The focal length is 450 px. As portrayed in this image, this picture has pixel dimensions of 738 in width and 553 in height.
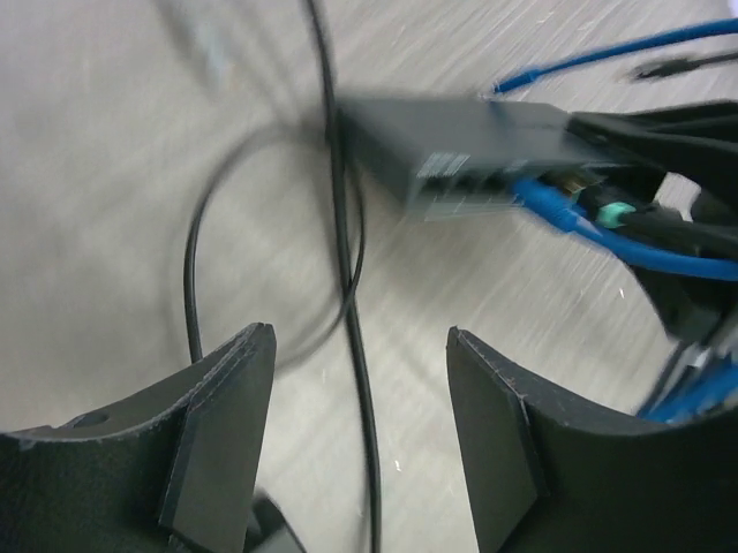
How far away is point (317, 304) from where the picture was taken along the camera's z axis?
0.840ft

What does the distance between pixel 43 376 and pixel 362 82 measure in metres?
0.225

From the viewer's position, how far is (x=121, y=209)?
0.210 metres

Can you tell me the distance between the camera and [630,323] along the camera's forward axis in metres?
0.395

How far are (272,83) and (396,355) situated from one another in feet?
0.564

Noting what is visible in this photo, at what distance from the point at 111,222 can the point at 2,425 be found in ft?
0.314

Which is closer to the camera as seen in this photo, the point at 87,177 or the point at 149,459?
the point at 149,459

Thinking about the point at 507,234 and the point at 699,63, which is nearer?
the point at 507,234

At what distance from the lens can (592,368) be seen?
0.369 meters

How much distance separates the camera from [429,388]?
292 mm

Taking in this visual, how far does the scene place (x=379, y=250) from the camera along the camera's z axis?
0.907 feet

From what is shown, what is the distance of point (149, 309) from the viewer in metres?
0.215

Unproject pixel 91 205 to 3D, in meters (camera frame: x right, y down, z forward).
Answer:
(-0.126, -0.033, 0.204)

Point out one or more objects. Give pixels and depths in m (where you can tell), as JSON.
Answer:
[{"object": "black cable", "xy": [351, 311]}, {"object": "switch port", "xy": [461, 184], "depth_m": 0.209}]

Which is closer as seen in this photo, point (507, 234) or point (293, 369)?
point (293, 369)

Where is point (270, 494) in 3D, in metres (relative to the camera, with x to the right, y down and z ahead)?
(-0.053, 0.115, 0.240)

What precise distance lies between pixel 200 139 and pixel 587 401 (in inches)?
8.34

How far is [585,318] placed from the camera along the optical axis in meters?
0.366
